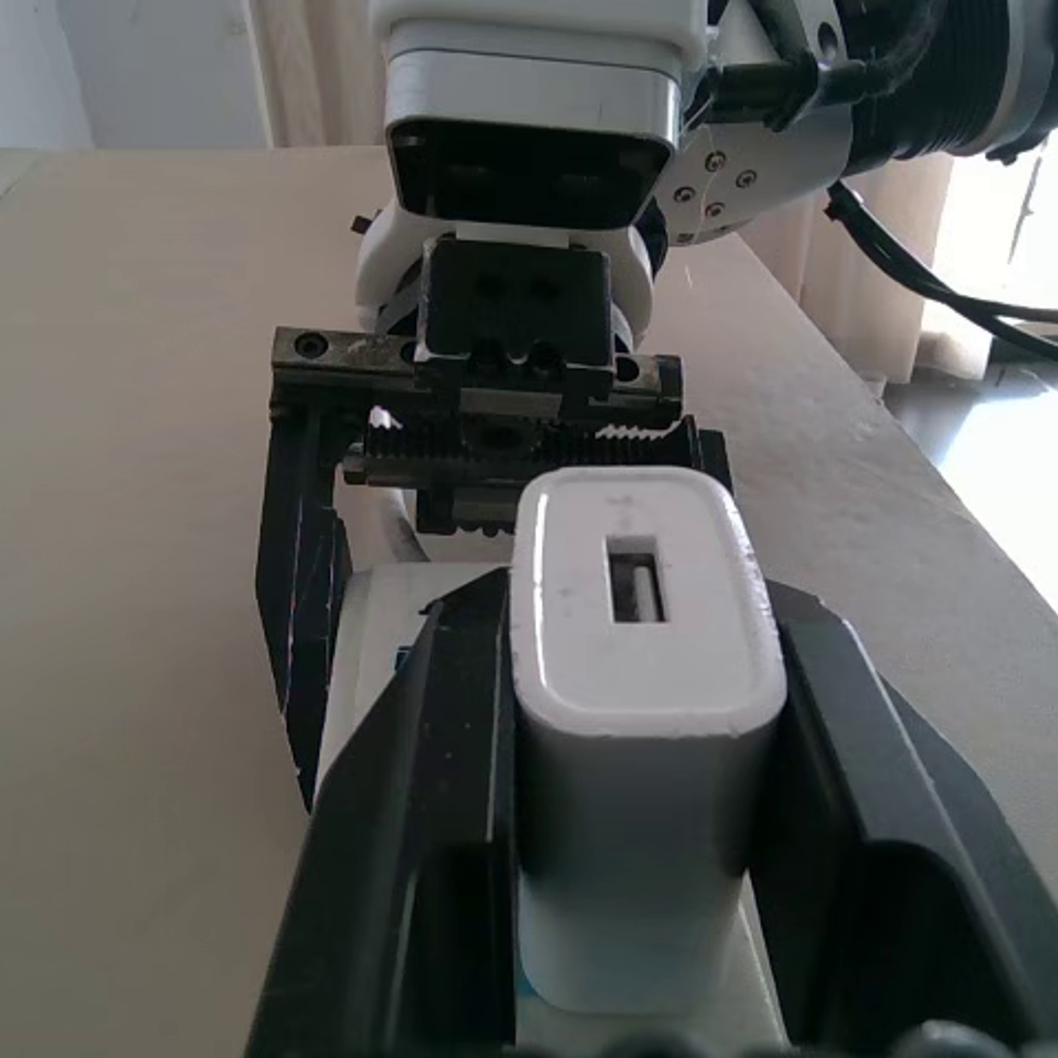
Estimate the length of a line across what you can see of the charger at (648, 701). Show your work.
Real span ≈ 5.6 cm
Edges: (648, 468), (648, 1010)
Span in the image = 1010 − 468 = 542 px
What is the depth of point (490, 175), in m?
0.133
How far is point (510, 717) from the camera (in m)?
0.068
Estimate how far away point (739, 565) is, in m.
0.082
